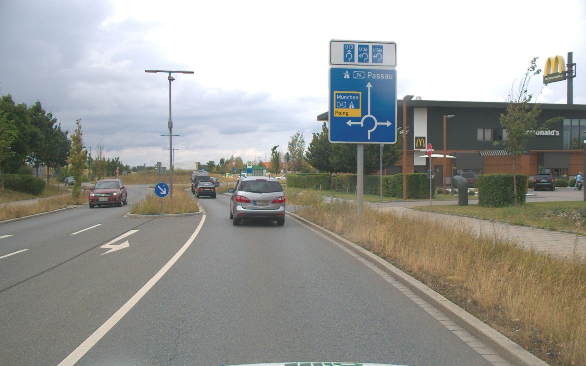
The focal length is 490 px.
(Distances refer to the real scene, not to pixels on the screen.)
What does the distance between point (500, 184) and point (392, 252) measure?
14.4m

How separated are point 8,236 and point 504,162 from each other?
184ft

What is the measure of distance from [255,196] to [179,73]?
44.5 ft

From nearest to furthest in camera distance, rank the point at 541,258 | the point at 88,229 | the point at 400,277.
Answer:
the point at 400,277
the point at 541,258
the point at 88,229

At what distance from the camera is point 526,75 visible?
21.3 meters

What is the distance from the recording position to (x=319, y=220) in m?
17.3

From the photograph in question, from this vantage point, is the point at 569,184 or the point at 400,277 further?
the point at 569,184

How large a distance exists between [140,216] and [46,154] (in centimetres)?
4095

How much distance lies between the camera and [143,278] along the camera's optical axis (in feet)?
25.1

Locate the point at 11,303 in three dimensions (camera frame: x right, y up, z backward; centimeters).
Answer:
(-362, -149, -624)

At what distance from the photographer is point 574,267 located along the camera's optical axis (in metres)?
7.44

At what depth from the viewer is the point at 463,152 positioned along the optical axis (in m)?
56.9

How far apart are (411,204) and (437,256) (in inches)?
720

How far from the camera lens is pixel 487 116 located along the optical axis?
5872 cm

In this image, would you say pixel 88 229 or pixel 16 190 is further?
pixel 16 190

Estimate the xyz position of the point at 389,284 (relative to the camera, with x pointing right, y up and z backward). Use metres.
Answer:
(1.37, -1.49, -7.35)

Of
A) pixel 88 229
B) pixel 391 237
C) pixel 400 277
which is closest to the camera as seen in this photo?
pixel 400 277

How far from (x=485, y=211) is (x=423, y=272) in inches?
525

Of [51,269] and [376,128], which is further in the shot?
[376,128]

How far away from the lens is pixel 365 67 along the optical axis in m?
17.7

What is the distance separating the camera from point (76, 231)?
15322mm

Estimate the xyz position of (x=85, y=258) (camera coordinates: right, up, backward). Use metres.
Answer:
(-4.21, -1.48, -9.80)

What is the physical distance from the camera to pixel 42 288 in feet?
23.4
